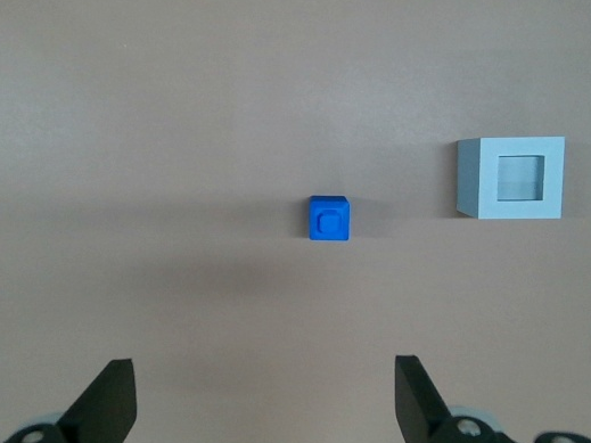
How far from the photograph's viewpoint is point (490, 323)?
0.585 meters

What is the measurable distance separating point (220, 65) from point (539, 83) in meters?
0.401

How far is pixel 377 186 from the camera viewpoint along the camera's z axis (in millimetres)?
566

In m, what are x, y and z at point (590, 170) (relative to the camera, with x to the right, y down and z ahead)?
(0.373, -0.065, 0.547)

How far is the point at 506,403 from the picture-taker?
0.601 m

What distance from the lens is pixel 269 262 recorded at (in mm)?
590

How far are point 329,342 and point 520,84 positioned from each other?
41.4 cm

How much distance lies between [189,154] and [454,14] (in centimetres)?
37.8

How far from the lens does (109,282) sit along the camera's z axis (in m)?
0.606

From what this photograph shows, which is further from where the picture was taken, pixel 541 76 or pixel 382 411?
pixel 382 411

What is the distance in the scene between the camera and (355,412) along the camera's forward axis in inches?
24.22

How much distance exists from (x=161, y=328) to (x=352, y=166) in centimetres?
34.2

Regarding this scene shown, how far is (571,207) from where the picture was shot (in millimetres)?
556

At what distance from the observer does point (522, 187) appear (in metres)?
0.486

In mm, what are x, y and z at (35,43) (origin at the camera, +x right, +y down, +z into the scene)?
(-340, -232, 560)

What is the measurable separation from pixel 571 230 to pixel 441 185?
6.99 inches

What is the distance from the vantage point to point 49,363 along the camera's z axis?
62.9 centimetres

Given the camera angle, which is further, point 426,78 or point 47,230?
point 47,230

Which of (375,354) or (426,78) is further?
(375,354)

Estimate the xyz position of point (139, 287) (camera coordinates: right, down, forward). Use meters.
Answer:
(-0.214, 0.090, 0.604)

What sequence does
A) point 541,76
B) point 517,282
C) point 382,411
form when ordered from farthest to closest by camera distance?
point 382,411 → point 517,282 → point 541,76

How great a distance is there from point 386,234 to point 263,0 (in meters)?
0.336

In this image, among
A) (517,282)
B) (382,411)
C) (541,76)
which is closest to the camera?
(541,76)
